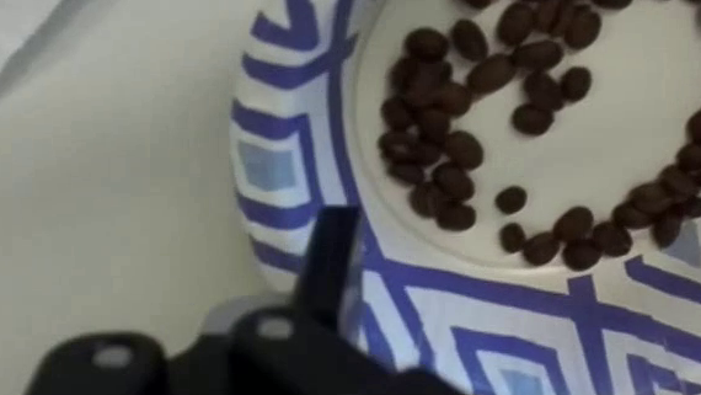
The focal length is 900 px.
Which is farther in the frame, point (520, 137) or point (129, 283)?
point (129, 283)

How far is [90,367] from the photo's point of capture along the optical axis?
10.8 cm

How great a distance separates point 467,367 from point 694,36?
3.66 inches

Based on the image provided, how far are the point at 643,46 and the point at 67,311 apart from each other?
0.159m

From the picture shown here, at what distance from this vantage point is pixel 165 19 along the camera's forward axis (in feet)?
0.660

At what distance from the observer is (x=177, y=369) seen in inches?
4.58

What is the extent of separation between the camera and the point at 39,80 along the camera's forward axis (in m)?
0.208

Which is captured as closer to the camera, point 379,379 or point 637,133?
point 379,379

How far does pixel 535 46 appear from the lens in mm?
199

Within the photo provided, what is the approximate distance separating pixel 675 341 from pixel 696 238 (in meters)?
0.027

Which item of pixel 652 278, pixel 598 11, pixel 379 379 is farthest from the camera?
pixel 652 278

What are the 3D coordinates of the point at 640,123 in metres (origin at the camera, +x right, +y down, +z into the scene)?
(0.070, -0.018, 0.213)

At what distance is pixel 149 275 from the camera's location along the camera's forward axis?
0.237 metres

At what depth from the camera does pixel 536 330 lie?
22.0cm

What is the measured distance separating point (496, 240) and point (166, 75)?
0.089 m

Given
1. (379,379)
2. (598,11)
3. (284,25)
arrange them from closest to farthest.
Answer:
(379,379) < (284,25) < (598,11)

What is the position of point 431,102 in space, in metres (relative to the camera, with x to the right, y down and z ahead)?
(0.019, -0.022, 0.206)

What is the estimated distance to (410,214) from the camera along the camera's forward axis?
0.222 m

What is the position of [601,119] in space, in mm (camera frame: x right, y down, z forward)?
(61, -19, 212)

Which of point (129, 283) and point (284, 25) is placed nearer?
point (284, 25)

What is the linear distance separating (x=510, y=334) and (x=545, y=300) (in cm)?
1.5

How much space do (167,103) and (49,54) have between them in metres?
0.027

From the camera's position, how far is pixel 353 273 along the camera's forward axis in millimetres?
138
